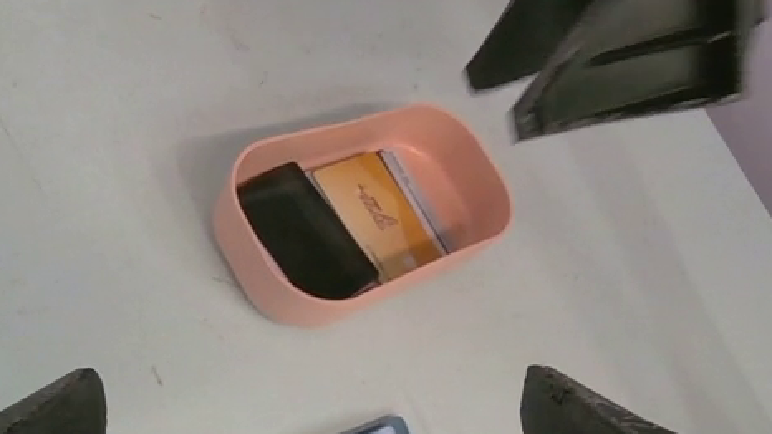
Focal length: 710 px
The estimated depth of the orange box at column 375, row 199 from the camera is 17 in.
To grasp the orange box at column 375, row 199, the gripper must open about 3 in.
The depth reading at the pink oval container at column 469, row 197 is 19 in.
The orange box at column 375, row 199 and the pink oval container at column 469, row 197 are 3 in apart.
